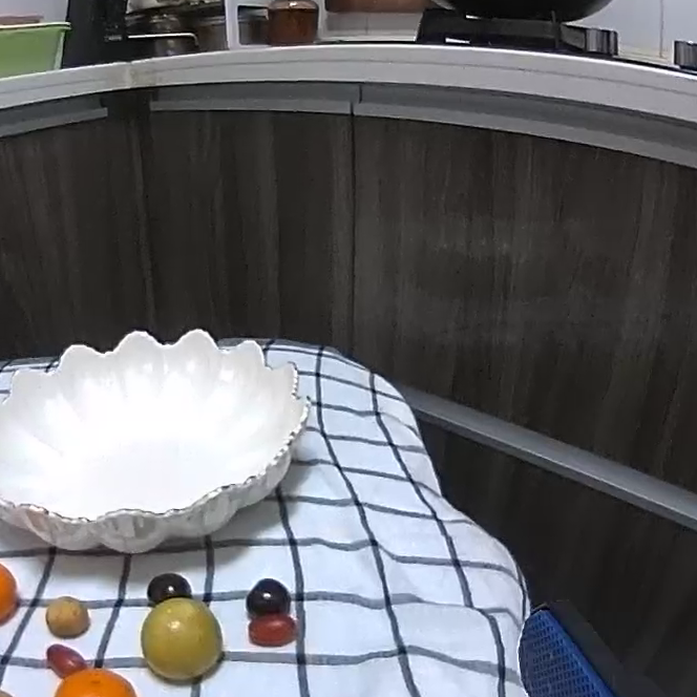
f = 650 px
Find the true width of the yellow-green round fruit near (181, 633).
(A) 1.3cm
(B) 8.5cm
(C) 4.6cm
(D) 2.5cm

C

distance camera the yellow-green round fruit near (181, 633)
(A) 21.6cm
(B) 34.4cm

B

